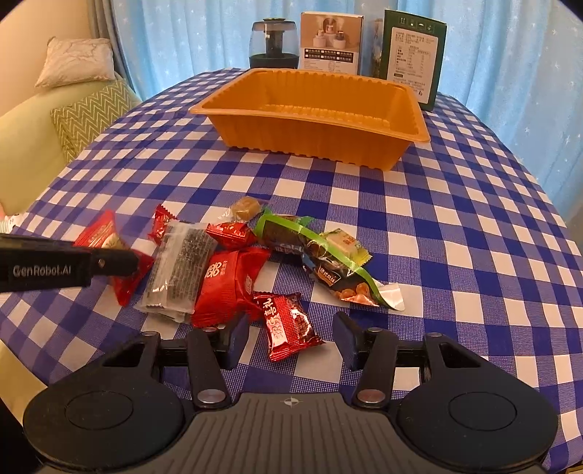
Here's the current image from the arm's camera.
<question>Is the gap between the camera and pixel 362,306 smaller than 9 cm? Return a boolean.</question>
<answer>false</answer>
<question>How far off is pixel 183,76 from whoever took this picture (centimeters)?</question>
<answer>102 cm</answer>
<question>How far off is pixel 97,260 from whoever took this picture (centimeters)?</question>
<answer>12 cm</answer>
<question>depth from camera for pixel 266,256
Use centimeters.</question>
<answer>20 cm</answer>
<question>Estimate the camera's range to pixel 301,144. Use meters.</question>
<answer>0.30 m</answer>
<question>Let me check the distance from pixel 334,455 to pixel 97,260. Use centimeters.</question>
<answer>14 cm</answer>
